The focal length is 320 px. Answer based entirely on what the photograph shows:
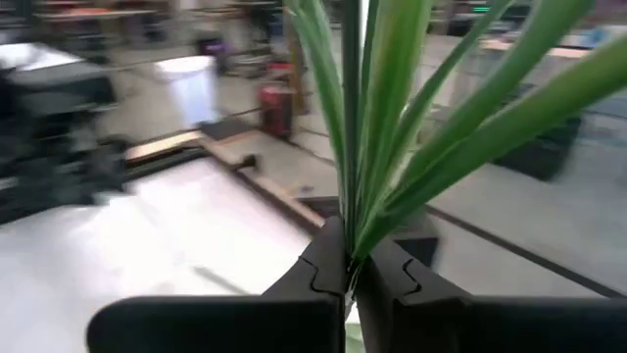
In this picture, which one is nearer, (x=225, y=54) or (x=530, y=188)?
(x=530, y=188)

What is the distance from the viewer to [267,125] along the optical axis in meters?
2.914

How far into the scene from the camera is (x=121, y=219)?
566 millimetres

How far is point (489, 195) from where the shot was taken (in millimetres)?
2121

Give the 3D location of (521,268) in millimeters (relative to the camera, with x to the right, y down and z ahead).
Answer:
(1022, 447, 1568)

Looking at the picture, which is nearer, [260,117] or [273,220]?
[273,220]

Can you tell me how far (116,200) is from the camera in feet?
2.016

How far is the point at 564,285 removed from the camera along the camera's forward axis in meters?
1.470

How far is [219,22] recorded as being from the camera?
4.315 metres

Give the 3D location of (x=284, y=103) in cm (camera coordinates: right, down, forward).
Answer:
(-28.5, -65.8, 276.9)

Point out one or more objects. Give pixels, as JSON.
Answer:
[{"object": "stems", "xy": [377, 127]}]

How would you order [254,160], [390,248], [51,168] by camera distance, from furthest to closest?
1. [254,160]
2. [51,168]
3. [390,248]

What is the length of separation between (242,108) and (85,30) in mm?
2189

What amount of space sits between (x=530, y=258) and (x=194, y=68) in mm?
2832

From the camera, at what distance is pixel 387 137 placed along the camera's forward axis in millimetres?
89

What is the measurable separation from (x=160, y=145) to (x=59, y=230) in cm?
30.3

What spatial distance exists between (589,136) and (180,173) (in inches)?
134.83

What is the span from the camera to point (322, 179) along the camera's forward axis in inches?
90.21
